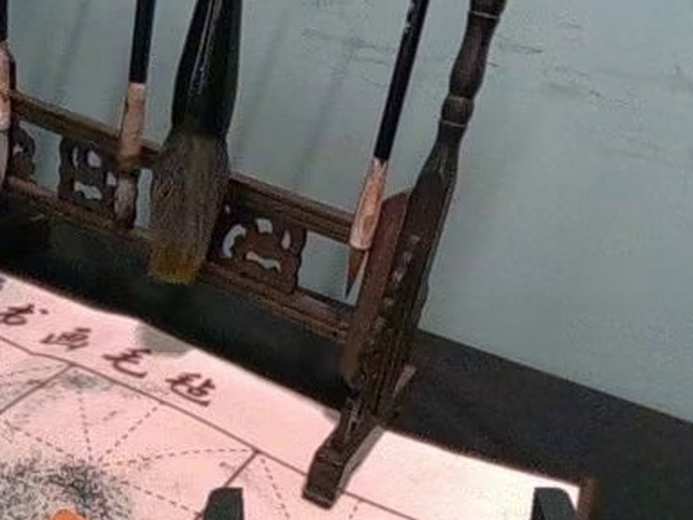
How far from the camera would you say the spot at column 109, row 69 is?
The depth is 47.5 centimeters.

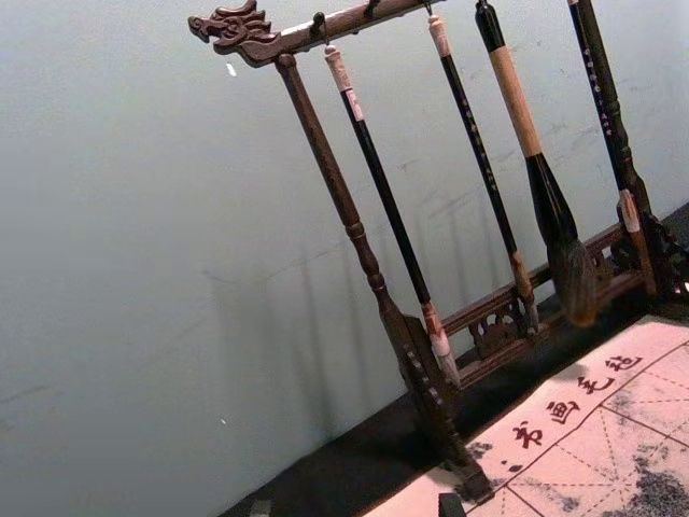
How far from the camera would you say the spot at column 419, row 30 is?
The depth is 39.9 centimeters.

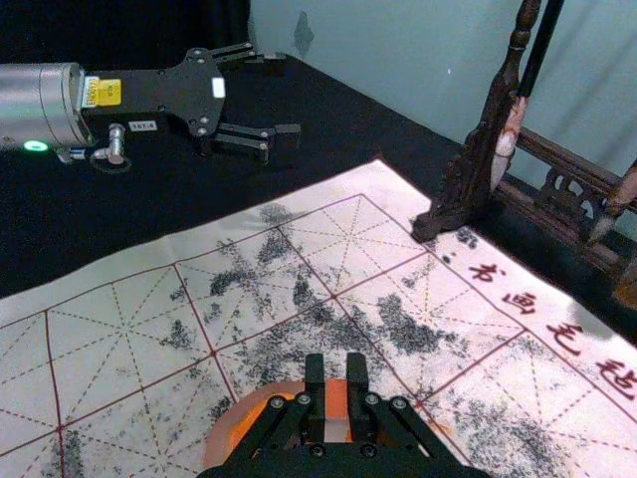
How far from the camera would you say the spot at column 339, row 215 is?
The depth is 38.0 centimeters.

